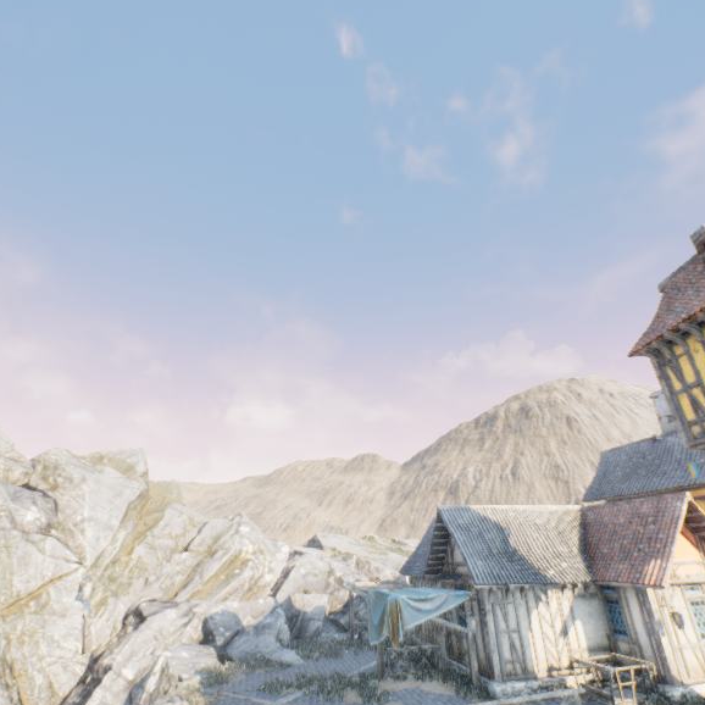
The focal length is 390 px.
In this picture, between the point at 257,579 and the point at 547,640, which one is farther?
the point at 257,579

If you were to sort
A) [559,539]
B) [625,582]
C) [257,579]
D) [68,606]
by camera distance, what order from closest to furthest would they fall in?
[625,582] < [559,539] < [68,606] < [257,579]

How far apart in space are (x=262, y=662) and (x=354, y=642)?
540cm

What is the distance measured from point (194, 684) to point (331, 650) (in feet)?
23.6

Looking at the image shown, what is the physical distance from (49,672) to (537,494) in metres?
73.4

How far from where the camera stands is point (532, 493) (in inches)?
2862

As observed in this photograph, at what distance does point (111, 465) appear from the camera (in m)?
30.3

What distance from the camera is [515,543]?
16.6 metres

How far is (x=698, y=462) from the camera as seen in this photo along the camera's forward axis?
1760cm

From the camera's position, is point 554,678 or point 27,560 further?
point 27,560

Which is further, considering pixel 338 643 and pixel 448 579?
pixel 338 643

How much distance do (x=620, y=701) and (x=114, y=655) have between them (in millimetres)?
22225

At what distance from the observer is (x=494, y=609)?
14.4 meters

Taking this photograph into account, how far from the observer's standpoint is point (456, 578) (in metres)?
16.6

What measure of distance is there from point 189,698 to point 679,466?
75.5 ft

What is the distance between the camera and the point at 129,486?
28.9 meters

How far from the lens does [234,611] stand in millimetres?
22087

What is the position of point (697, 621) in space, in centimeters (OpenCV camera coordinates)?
(1243, 971, 1348)

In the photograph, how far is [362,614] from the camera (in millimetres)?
24144

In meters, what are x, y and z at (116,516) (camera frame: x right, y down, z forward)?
(-15.63, 10.97, 26.19)

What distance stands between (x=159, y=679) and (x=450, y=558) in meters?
13.2

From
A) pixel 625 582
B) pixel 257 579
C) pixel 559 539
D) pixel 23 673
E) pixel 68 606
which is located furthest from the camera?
pixel 257 579

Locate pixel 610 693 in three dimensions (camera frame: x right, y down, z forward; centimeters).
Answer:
(822, 1087, 1194)
